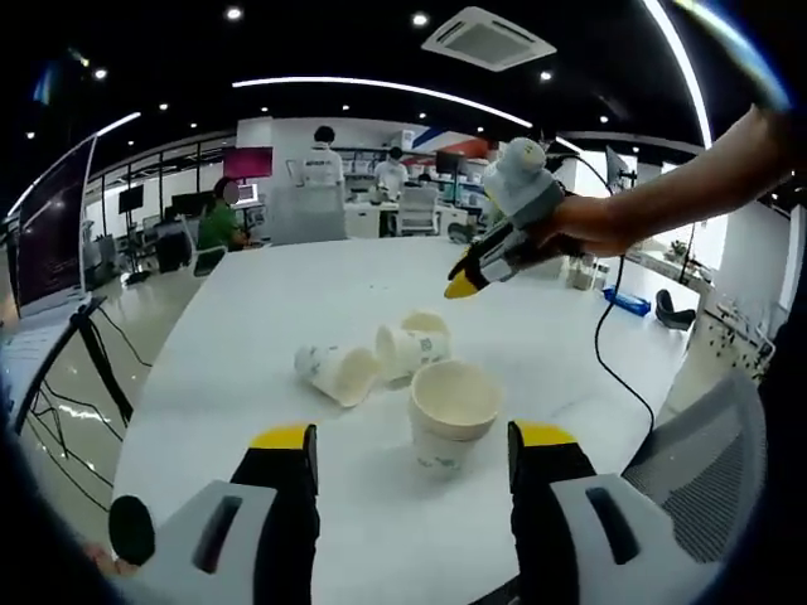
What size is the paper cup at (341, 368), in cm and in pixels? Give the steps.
Physical size ≈ 9.1 cm
Endpoints: (309, 346), (370, 388)
Size in pixels = √((370 − 309)² + (388 − 346)²) = 74 px
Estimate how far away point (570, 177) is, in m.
4.842
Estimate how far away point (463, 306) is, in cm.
58.1
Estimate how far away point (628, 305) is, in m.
0.616
